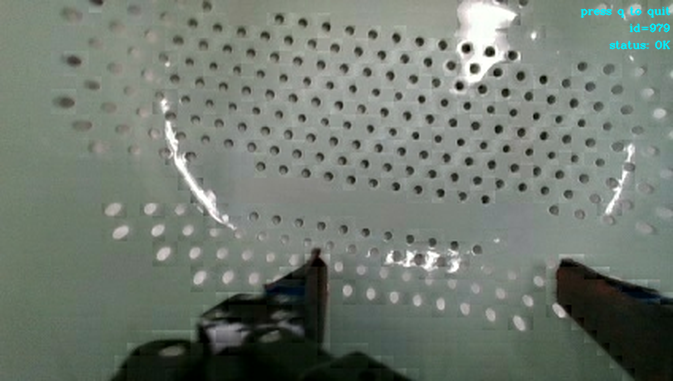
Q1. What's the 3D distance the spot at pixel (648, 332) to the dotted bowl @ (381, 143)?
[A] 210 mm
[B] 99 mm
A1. [B] 99 mm

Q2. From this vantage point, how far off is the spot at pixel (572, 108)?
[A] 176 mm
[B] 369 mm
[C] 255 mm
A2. [A] 176 mm

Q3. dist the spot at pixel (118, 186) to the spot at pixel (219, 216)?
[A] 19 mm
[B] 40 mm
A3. [B] 40 mm

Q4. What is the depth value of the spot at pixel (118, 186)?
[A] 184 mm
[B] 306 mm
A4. [A] 184 mm

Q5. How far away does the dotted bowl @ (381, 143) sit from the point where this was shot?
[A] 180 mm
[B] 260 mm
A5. [A] 180 mm

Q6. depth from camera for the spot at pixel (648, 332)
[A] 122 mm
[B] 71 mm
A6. [A] 122 mm

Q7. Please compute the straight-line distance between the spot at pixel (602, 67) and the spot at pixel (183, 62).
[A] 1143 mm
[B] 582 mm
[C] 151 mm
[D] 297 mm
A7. [C] 151 mm

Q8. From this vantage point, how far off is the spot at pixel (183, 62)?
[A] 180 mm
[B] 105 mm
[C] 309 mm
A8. [A] 180 mm

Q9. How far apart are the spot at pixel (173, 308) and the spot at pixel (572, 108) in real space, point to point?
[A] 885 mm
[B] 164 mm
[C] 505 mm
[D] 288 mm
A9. [B] 164 mm

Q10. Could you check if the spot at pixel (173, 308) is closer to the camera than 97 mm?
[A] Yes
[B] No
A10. [B] No

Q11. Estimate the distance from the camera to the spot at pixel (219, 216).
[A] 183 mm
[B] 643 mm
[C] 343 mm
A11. [A] 183 mm

